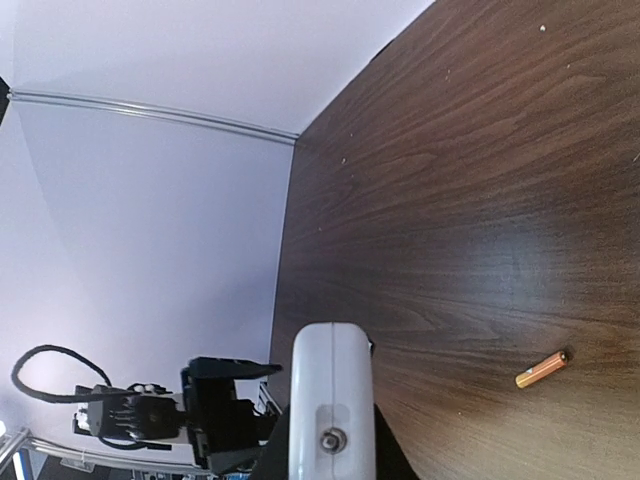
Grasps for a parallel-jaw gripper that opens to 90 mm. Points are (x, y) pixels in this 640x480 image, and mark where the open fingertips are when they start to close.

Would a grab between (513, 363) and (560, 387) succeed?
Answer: No

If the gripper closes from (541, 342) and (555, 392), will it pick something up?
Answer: Yes

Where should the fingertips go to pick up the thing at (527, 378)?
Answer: [[535, 349], [551, 390]]

